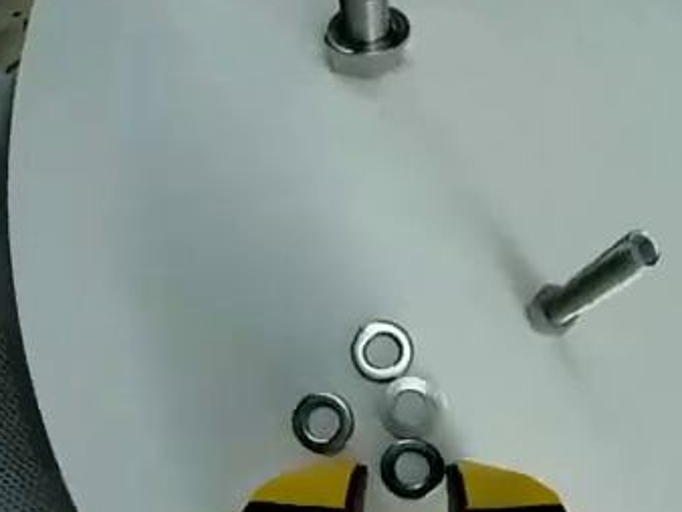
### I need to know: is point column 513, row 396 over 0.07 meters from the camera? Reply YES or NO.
YES

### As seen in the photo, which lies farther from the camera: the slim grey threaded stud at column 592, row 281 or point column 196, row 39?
point column 196, row 39

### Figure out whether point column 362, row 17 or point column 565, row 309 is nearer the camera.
point column 565, row 309

